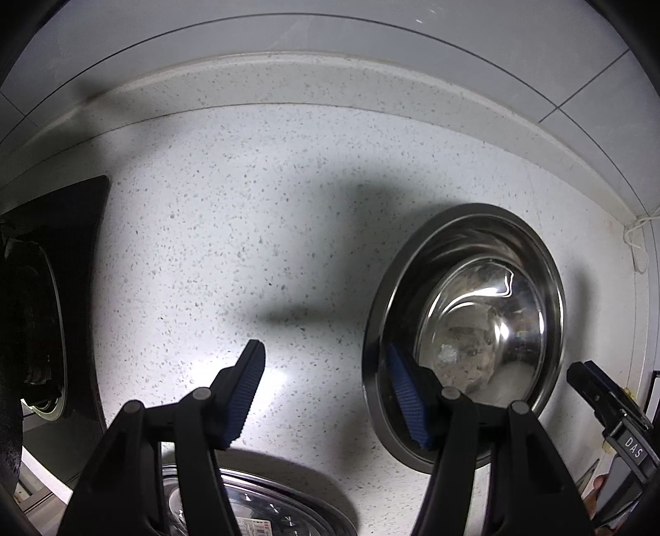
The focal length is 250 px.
What is the distance between the camera and the speckled white desk at pixel [247, 215]? Write "N/A" for anything that's not in the picture. Approximately 16.4 cm.
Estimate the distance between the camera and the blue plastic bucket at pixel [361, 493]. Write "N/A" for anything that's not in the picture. N/A
Point to a steel bowl. Write "N/A" for anything that's not in the picture. [466, 330]
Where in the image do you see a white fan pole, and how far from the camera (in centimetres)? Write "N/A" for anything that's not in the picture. N/A
